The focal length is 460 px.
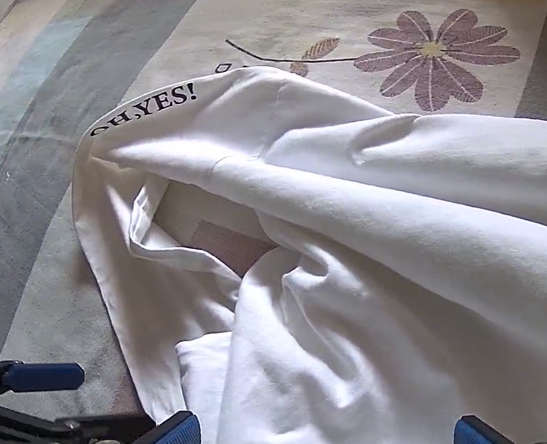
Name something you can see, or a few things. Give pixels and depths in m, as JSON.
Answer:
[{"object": "crumpled white T-shirt", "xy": [406, 270], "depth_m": 0.203}]

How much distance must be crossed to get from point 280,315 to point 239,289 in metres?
0.045

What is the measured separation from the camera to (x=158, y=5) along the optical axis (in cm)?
51.3

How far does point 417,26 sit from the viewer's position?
1.038 ft

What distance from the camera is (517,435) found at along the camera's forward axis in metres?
0.168

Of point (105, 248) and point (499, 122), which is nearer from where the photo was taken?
point (499, 122)

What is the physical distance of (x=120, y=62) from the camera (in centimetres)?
48.4

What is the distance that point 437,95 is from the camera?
281 mm

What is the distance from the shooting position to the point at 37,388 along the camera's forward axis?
0.895ft

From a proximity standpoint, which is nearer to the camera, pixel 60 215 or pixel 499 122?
pixel 499 122

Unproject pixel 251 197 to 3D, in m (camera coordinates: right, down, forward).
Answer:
(-0.012, -0.014, 0.266)

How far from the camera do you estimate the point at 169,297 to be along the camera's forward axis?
0.300m

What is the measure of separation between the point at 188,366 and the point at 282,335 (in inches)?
1.91

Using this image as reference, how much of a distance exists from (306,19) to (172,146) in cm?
15.7

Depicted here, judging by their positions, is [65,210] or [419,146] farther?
[65,210]

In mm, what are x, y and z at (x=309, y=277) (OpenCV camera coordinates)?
(17, 27, 228)

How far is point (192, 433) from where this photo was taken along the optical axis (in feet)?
0.389

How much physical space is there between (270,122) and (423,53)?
0.116m
